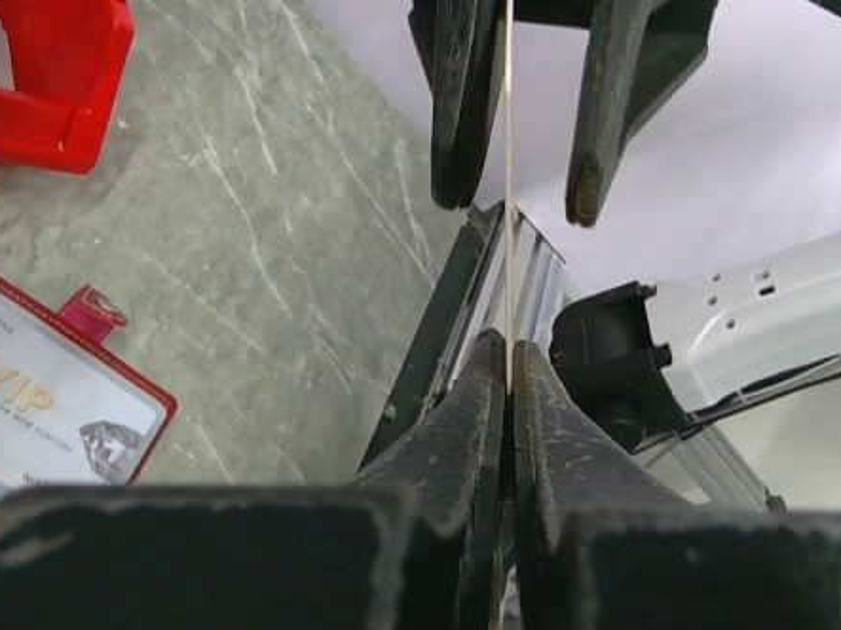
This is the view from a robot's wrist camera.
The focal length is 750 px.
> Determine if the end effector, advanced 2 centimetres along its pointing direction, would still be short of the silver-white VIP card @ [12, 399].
Yes.
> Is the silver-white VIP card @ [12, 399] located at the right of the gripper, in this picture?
No.
